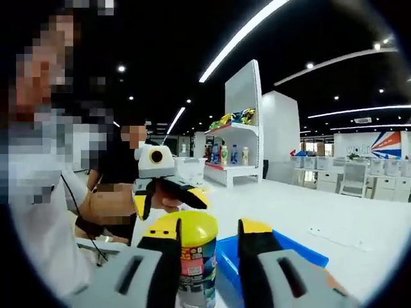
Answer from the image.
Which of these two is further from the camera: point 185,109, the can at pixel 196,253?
point 185,109
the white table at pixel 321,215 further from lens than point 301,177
no
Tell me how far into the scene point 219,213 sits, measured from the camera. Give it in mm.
599 millimetres
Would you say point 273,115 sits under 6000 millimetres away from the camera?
yes
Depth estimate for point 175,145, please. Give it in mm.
5718 millimetres
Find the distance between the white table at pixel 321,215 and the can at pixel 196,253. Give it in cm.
64.6 centimetres
